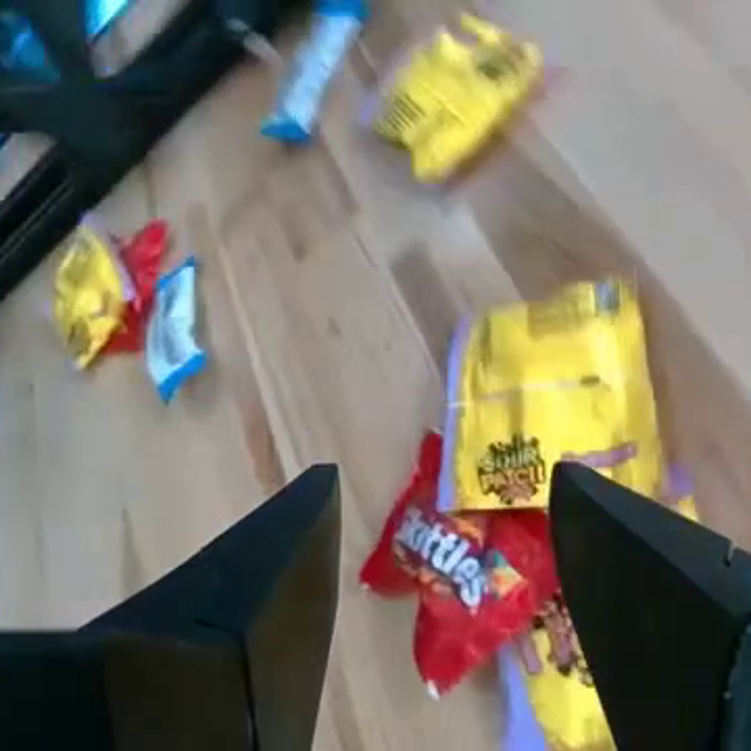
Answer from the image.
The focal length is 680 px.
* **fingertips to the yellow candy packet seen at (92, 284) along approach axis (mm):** 319
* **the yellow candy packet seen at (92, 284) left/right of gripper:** left
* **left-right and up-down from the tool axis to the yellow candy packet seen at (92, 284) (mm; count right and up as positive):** -197, -39
